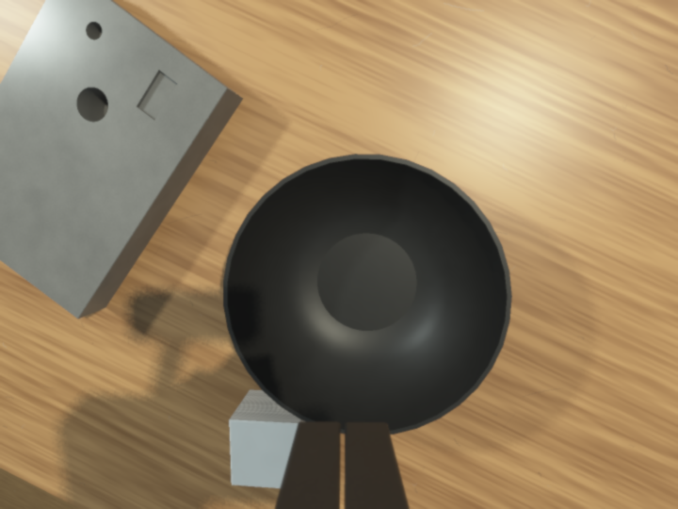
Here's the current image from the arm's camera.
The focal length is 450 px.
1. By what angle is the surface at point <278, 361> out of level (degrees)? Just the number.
62
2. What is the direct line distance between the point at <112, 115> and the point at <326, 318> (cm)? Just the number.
21.6
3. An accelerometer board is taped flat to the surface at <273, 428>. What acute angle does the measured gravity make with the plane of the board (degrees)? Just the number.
88
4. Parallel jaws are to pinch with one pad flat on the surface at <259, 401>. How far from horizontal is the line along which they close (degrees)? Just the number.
0
